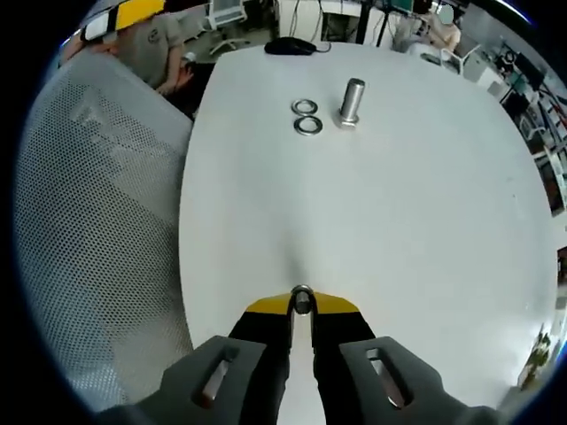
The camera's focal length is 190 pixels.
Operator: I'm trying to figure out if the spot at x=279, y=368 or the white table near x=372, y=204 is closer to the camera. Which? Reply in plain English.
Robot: That's the spot at x=279, y=368.
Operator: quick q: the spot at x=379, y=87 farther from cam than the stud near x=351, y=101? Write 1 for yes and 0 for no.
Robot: 1
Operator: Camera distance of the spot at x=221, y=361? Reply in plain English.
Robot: Approximately 0.046 m.
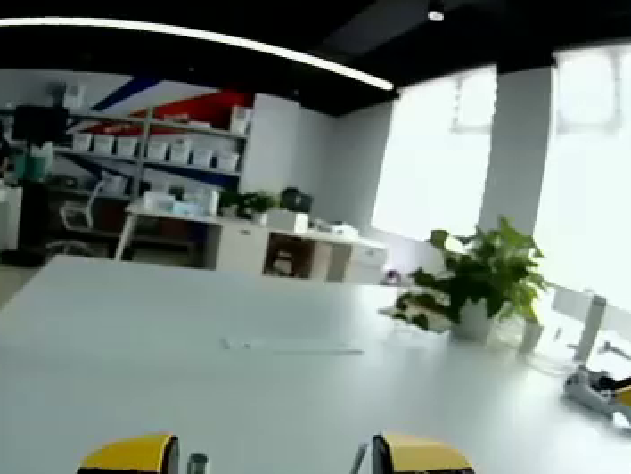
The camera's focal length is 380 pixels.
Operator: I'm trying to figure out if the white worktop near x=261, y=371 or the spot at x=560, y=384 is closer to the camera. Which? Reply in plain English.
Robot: That's the white worktop near x=261, y=371.
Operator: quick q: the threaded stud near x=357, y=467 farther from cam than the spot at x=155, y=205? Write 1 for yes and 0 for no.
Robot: 0
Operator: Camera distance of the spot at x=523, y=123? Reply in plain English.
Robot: Approximately 2.776 m.
